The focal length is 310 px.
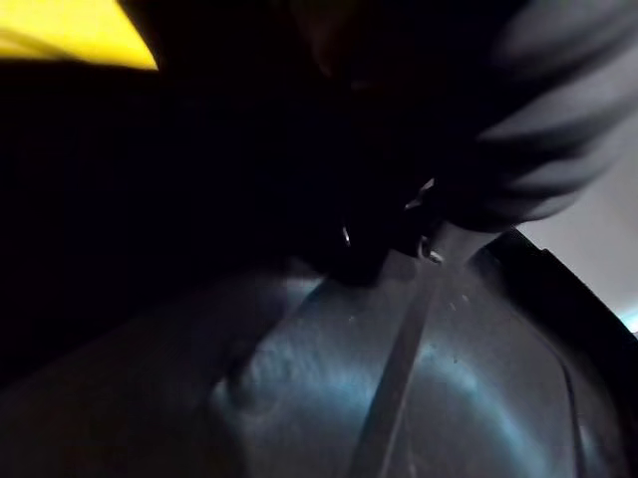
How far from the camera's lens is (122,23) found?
0.255 ft

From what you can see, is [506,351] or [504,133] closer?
[504,133]

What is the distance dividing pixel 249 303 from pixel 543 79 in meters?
0.077

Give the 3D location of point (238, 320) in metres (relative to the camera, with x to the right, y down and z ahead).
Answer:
(-0.018, 0.013, 0.065)

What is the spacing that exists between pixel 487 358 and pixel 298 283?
61mm

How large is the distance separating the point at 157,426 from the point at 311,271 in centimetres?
4.2

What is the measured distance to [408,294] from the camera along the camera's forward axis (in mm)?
84

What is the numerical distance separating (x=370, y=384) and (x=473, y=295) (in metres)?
0.056

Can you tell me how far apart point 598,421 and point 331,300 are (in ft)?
0.311

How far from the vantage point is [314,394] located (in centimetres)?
6.0

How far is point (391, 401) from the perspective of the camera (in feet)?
0.213

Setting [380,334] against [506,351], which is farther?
[506,351]

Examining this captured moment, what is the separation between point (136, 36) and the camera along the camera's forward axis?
79mm

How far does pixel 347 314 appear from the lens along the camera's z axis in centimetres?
7.4

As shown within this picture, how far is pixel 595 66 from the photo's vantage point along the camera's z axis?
83 millimetres

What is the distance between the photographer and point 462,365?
8.3 cm

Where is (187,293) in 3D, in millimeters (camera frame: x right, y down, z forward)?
(-29, 8, 65)

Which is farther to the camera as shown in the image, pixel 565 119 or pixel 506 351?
pixel 506 351

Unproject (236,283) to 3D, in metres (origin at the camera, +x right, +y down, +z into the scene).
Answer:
(-0.020, 0.006, 0.069)

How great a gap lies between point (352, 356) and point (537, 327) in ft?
0.301

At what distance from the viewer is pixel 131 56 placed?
0.079 m
